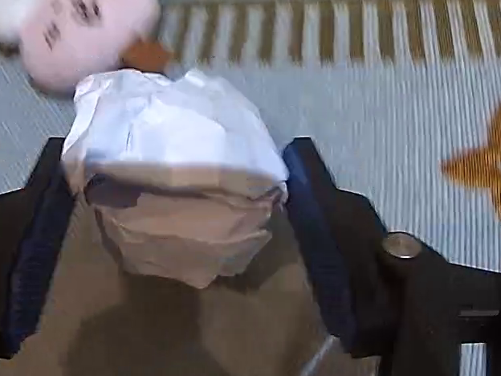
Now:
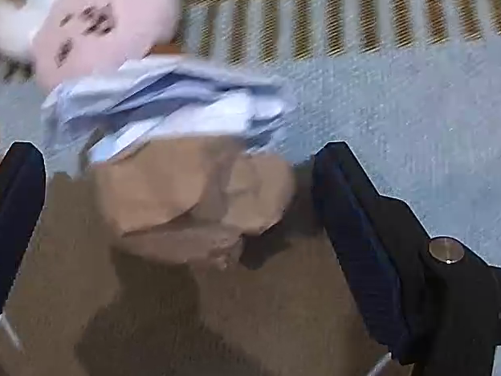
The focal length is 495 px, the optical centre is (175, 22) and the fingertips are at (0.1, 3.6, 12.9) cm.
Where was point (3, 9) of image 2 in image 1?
out of view
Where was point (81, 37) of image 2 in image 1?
[72, 27]
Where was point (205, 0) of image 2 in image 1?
[180, 5]
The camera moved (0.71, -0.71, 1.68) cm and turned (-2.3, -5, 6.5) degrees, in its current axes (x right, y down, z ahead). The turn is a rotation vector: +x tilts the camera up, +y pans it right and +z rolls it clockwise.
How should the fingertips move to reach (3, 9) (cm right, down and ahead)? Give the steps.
Same point in image 1: out of view, so can't triangulate
Estimated depth ≈ 17.1 cm
Right of the camera ≈ -6.2 cm
Down from the camera ≈ -0.5 cm
Offset = (right, down, depth) - fingertips = (-6.2, -0.5, 17.1) - (0.1, 3.6, 12.9) = (-6.3, -4.1, 4.2) cm
Would the fingertips close on that exact spot? no
